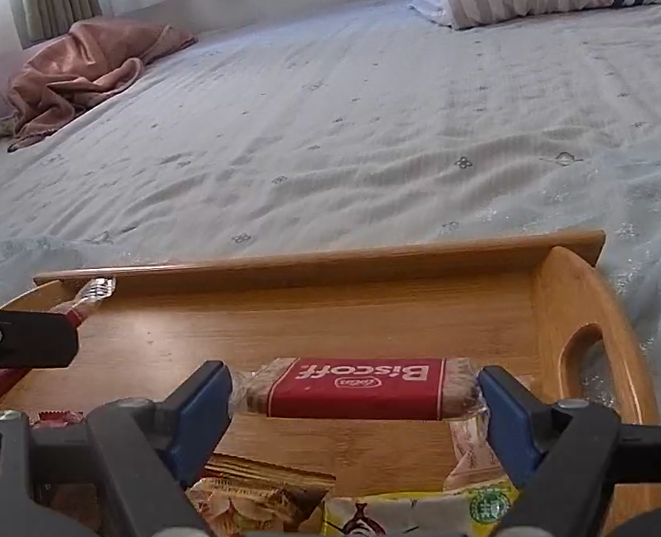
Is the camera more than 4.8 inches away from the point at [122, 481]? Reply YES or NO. NO
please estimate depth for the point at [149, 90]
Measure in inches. 41.8 inches
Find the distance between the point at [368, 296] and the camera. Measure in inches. 12.6 inches
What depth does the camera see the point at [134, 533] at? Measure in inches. 2.4 inches
